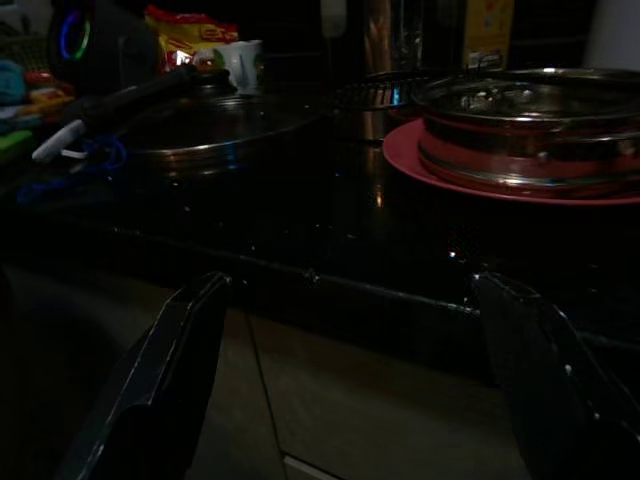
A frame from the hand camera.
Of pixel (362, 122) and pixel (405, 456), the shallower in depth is pixel (405, 456).
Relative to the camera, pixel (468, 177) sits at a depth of 23.9 cm.
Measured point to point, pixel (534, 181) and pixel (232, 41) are 58.1 cm apart.
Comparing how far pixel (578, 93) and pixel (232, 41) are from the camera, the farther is pixel (232, 41).
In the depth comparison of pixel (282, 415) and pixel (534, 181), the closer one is pixel (534, 181).
